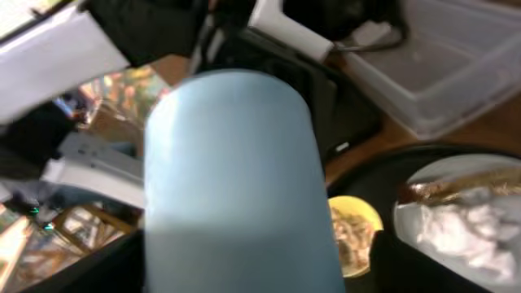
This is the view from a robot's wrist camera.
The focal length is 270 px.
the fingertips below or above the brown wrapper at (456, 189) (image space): below
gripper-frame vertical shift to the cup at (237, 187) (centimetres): 2.9 up
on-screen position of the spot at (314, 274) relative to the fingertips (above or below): below
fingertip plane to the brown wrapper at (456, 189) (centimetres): 22.6
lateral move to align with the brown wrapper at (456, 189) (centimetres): 26.5 to the right
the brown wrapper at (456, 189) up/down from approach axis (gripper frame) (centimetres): 12.8 down
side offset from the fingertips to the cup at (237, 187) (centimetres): 0.6 to the left
